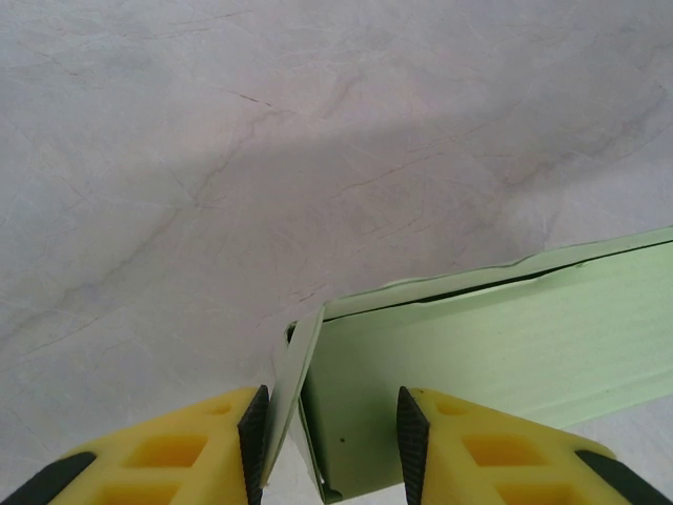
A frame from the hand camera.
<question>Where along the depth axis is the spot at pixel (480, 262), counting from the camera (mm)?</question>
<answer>Approximately 222 millimetres.</answer>
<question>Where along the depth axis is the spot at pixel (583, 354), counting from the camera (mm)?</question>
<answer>Approximately 125 millimetres.</answer>
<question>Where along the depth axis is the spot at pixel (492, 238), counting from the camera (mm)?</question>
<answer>Approximately 227 millimetres.</answer>
